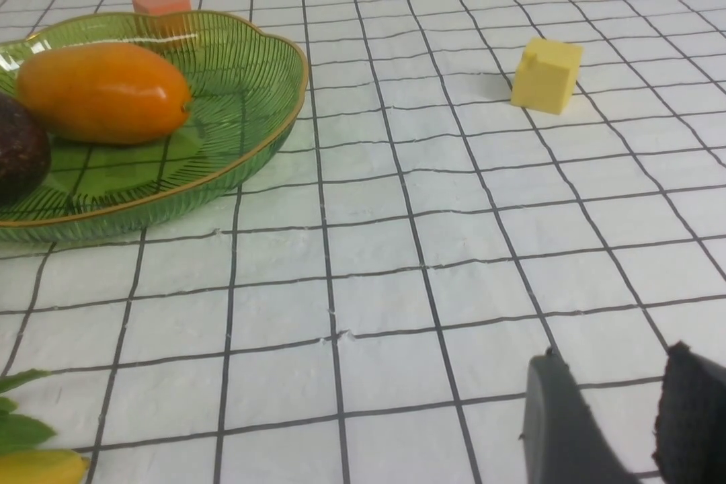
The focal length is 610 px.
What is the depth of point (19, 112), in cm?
33.1
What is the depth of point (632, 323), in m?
0.273
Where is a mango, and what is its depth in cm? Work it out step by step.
Pixel: (103, 91)
Edge pixels: (103, 42), (103, 144)
Span in pixels = 144 − 42 = 102 px
Real span ≈ 6.0 cm
Depth = focal length × real span ÷ span in pixels = 610 × 6.0 ÷ 102 = 35.9 cm
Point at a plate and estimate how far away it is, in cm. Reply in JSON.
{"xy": [114, 190], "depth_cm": 35.8}
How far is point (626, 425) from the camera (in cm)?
23.6
